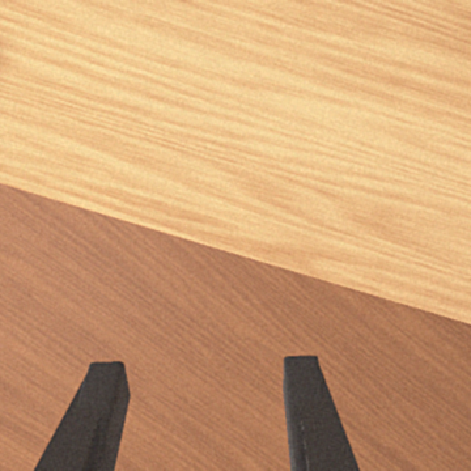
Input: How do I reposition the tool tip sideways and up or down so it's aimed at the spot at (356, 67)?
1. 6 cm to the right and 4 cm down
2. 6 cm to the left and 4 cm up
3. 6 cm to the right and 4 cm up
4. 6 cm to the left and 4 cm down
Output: 3
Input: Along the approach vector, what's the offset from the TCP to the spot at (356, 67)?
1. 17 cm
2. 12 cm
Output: 2
